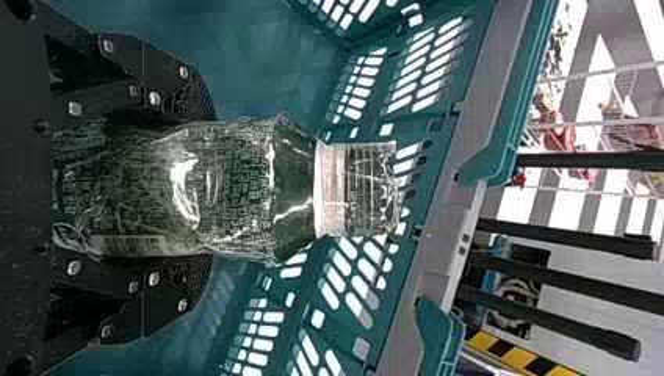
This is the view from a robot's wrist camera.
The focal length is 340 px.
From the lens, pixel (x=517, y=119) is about 216 mm away.
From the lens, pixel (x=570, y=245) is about 1236 mm away.
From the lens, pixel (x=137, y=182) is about 137 mm away.
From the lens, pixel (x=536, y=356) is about 1599 mm away.
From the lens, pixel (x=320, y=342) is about 256 mm away.
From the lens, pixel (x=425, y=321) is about 197 mm away.
